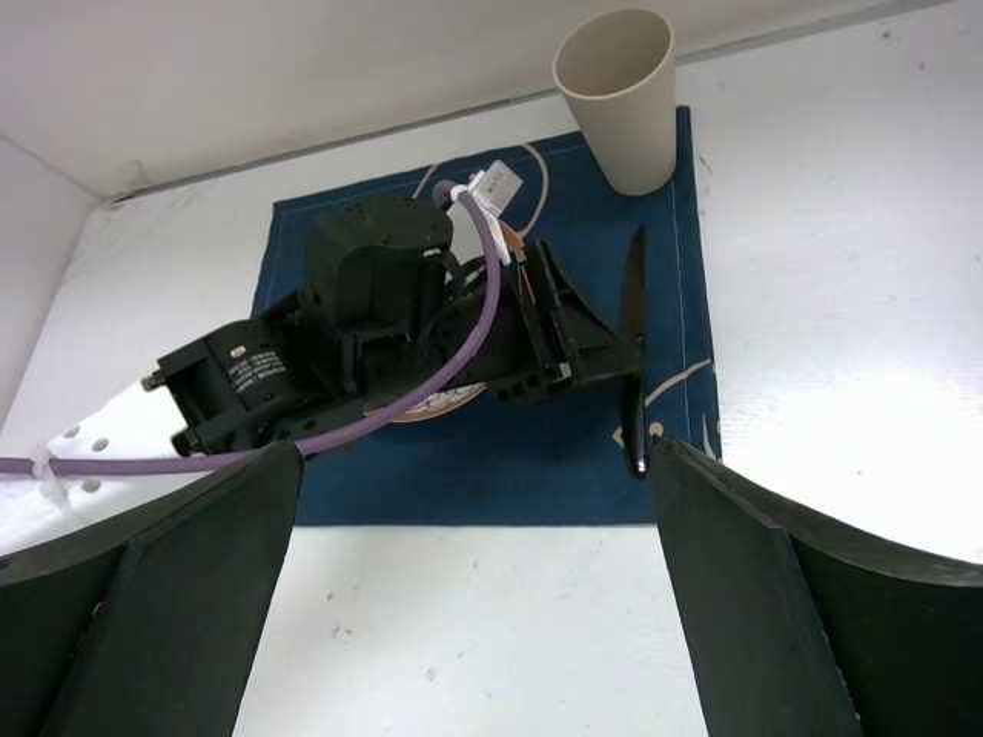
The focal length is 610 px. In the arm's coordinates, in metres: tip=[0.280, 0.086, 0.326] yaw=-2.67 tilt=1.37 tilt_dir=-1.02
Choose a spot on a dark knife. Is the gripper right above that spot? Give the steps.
Dark knife: pixel (633, 290)
Where the gripper would land: (659, 598)
Offset right in the picture ≈ 0.011 m (measured parallel to the ground, though from here the point appears left of the landing spot)
Offset up in the picture ≈ 0.231 m
Picture right, in the arm's axes = (cos(yaw), sin(yaw)) = (cos(-2.67), sin(-2.67)) = (-0.891, -0.454)
Picture up, in the arm's axes = (-sin(yaw), cos(yaw)) = (0.454, -0.891)
Move = offset right × picture right + offset up × picture up = 0.011 × (-0.891, -0.454) + 0.231 × (0.454, -0.891) = (0.095, -0.211) m
New position = tip + move = (0.280, 0.086) + (0.095, -0.211) = (0.375, -0.125) m
Distance to move = √(0.095² + (-0.211)²) = 0.231 m
Lined up (within 0.02 m)? 0.231 ≥ 0.02, so no
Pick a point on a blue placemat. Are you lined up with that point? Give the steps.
Blue placemat: pixel (483, 464)
Where the gripper would land: (659, 598)
Offset right in the picture ≈ -0.123 m
Offset up in the picture ≈ 0.107 m
Picture right, in the arm's axes = (cos(yaw), sin(yaw)) = (cos(-2.67), sin(-2.67)) = (-0.891, -0.454)
Picture up, in the arm's axes = (-sin(yaw), cos(yaw)) = (0.454, -0.891)
Move = offset right × picture right + offset up × picture up = -0.123 × (-0.891, -0.454) + 0.107 × (0.454, -0.891) = (0.158, -0.039) m
New position = tip + move = (0.280, 0.086) + (0.158, -0.039) = (0.438, 0.047) m
Distance to move = √(0.158² + (-0.039)²) = 0.163 m
Lined up (within 0.02 m)? 0.163 ≥ 0.02, so no
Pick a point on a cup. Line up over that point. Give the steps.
Cup: pixel (616, 62)
Where the gripper would land: (659, 598)
Offset right in the picture ≈ 0.034 m (measured parallel to the ground, though from here the point appears left of the landing spot)
Offset up in the picture ≈ 0.373 m
Picture right, in the arm's axes = (cos(yaw), sin(yaw)) = (cos(-2.67), sin(-2.67)) = (-0.891, -0.454)
Picture up, in the arm's axes = (-sin(yaw), cos(yaw)) = (0.454, -0.891)
Move = offset right × picture right + offset up × picture up = 0.034 × (-0.891, -0.454) + 0.373 × (0.454, -0.891) = (0.139, -0.348) m
New position = tip + move = (0.280, 0.086) + (0.139, -0.348) = (0.419, -0.262) m
Distance to move = √(0.139² + (-0.348)²) = 0.375 m
Lined up to begin with (within 0.02 m)? 0.375 ≥ 0.02, so no
